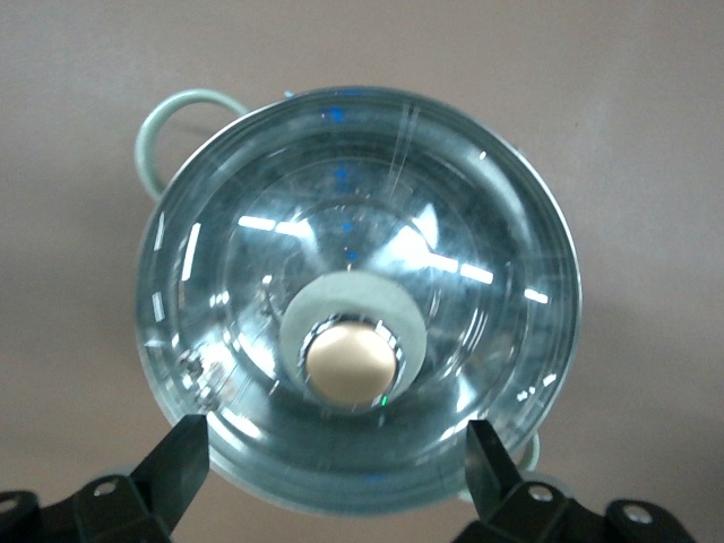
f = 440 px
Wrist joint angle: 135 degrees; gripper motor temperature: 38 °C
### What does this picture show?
It shows a top-down view of a pot with a transparent lid resting on a plain brownish surface, with black gripper fingers at the bottom edge.

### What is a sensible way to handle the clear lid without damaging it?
Grip it gently by its central knob and lift it straight up, since it may be glass.

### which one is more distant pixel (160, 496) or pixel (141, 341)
Pixel (141, 341)

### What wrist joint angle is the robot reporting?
The wrist joint angle is 135 degrees.

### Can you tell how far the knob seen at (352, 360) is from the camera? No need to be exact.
18cm

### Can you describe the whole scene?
A round pot with pale green loop handles sits on a plain brownish surface, covered by a shiny see-through lid with a gold-topped knob. Bright reflections of lights are scattered over the lid. Two black gripper fingers reach in from the lower left and lower right.

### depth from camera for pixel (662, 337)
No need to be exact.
39cm

